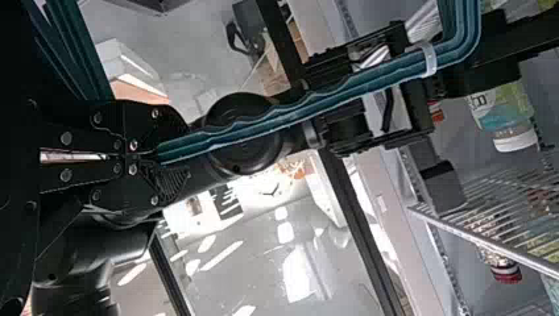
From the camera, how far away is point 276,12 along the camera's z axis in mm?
1230

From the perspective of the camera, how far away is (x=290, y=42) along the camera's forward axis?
122.3 cm
